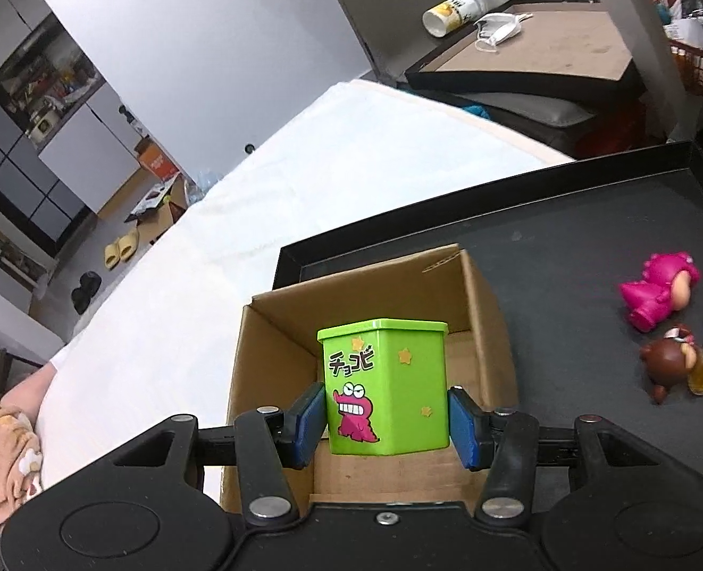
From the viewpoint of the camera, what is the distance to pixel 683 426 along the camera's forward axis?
7.10 inches

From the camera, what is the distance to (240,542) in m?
0.048

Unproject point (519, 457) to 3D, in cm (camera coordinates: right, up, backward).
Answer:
(3.3, -3.5, -6.9)

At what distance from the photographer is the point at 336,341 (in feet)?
0.427

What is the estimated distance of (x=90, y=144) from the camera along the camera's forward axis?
84.09 inches

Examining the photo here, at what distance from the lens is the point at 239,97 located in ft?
4.714

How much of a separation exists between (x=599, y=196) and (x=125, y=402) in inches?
23.98

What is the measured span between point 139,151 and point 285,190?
1889 mm

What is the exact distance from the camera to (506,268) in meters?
0.307

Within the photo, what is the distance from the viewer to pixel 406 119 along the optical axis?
0.504 metres

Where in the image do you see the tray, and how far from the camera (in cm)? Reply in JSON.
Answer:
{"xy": [589, 234], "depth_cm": 28.3}

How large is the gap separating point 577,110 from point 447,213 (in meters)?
0.256

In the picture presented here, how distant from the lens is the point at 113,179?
2371mm

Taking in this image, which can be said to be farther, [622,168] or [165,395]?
[165,395]

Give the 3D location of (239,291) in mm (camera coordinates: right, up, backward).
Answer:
(-136, -6, -466)

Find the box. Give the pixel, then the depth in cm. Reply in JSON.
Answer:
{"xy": [281, 357], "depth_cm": 28.6}

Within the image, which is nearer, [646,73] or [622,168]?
[622,168]

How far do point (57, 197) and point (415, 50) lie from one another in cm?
318.8

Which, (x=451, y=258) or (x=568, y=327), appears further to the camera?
(x=568, y=327)
